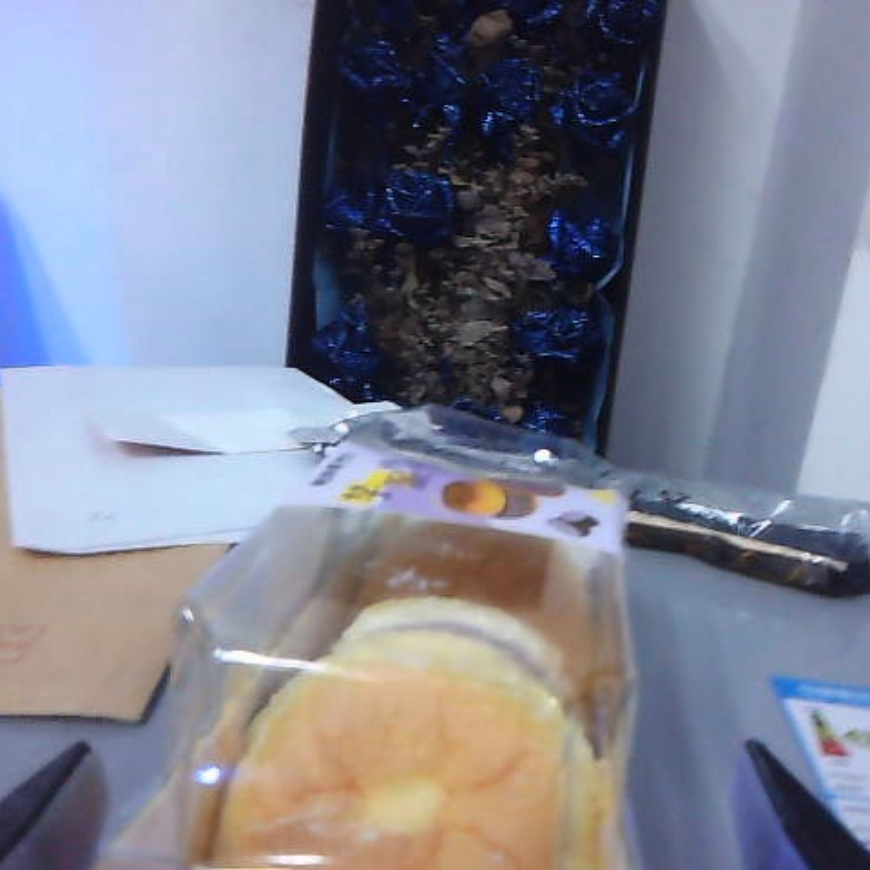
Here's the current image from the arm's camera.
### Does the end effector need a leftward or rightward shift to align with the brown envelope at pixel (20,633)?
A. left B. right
A

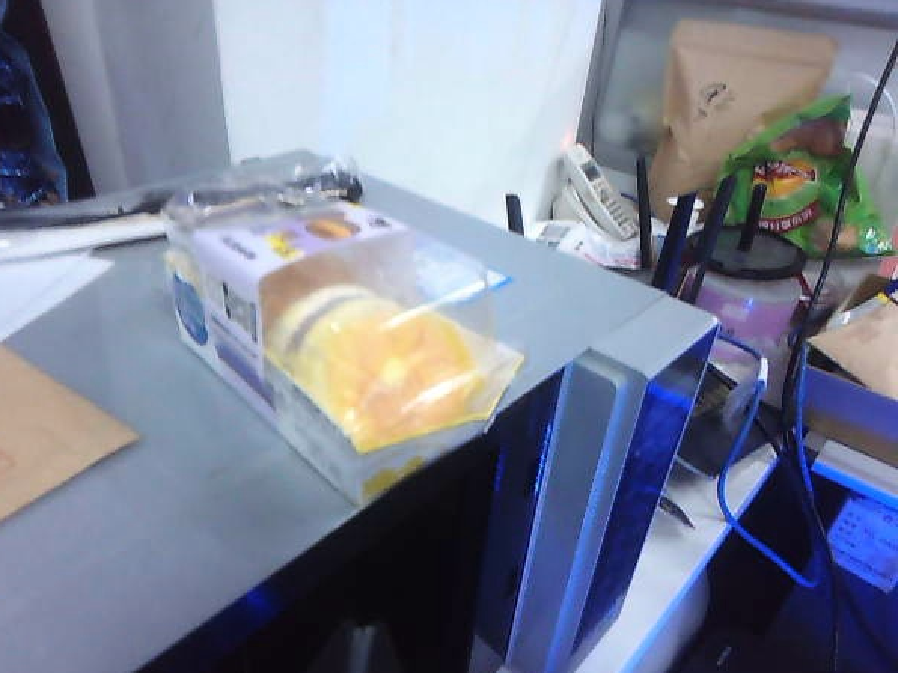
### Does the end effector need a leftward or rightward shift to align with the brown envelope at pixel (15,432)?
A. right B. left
B

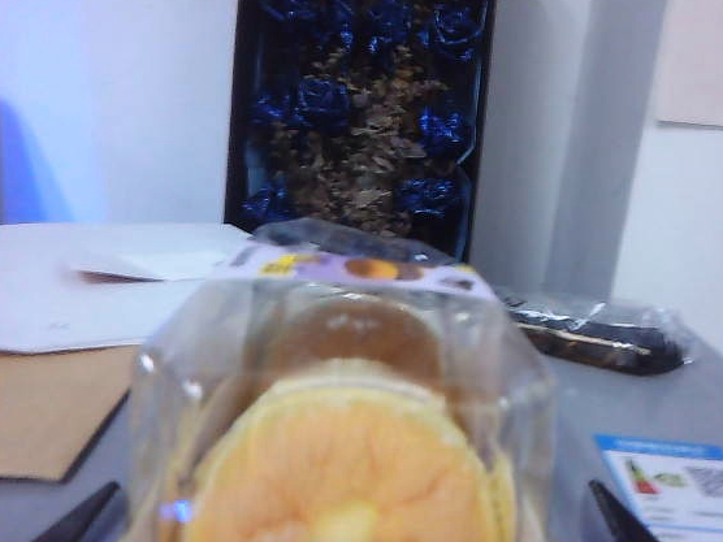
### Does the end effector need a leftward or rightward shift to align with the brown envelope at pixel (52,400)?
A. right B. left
B

